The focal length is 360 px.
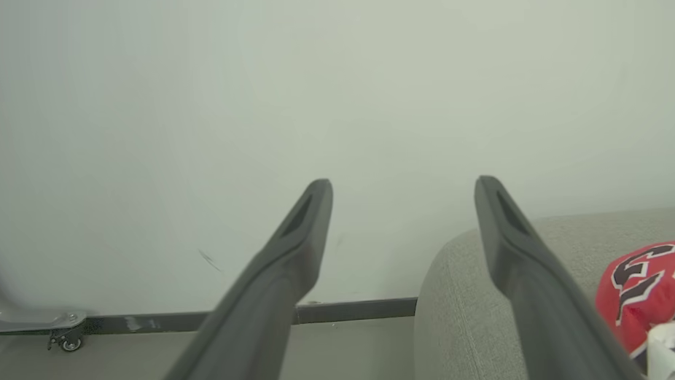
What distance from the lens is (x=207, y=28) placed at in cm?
63.6

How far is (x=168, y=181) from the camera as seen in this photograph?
75.7cm

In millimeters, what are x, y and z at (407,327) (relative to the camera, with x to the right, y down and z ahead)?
(157, 311, 789)

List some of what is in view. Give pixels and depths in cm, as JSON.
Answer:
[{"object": "sofa", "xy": [457, 324], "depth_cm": 34.1}]

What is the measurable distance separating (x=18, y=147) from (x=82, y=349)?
459 millimetres

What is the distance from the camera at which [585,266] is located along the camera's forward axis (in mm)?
327

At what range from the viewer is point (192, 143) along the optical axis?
0.720 meters

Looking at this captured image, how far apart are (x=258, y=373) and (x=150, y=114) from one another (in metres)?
0.734

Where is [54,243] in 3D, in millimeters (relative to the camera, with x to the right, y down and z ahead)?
(-603, 117, 840)

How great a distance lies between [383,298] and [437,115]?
43.0cm

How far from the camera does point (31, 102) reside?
72.8 cm

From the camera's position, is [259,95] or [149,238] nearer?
[259,95]

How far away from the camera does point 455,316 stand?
0.352 metres

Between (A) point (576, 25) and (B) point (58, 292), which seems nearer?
(A) point (576, 25)

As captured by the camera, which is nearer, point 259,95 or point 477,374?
point 477,374

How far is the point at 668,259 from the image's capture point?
18.9 cm

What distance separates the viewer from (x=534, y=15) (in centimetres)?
55.5

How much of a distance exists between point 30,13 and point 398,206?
719 millimetres
